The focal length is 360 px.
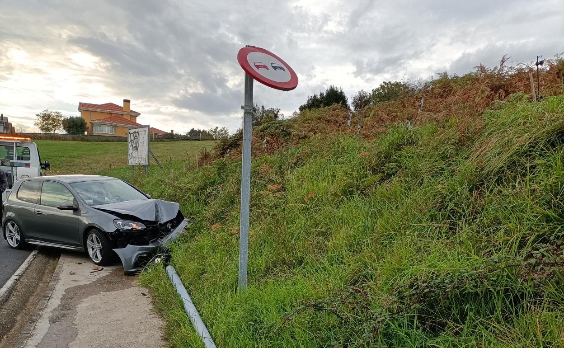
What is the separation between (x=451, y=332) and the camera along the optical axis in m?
2.38

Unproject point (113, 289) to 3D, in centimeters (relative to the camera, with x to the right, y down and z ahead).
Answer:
(-246, 168, 521)

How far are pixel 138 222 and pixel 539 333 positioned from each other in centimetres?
562

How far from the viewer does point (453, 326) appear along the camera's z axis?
2402mm

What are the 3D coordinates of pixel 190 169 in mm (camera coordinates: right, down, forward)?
(-3192, -166, 12453)

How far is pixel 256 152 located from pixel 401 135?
4.76 meters

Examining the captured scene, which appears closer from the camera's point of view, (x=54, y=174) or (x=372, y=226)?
(x=372, y=226)

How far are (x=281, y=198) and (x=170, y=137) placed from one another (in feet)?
147

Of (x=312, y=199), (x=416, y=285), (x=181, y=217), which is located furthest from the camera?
(x=181, y=217)

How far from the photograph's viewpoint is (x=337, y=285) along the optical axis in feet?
10.6

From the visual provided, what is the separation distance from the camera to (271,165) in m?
7.86

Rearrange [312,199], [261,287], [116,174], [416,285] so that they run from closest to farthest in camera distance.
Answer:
[416,285]
[261,287]
[312,199]
[116,174]

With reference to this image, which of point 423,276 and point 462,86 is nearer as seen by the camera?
point 423,276

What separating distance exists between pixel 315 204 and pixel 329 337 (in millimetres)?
2701

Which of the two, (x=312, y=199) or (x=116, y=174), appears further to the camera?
(x=116, y=174)

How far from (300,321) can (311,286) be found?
1.70 feet

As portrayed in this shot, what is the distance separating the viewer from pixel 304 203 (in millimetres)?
5449

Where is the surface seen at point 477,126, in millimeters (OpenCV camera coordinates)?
(2551, -615, 4648)

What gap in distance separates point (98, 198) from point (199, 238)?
230 centimetres

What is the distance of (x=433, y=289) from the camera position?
2498mm

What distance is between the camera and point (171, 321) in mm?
3965

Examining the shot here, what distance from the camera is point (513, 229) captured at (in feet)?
9.78

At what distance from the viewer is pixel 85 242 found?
6363mm
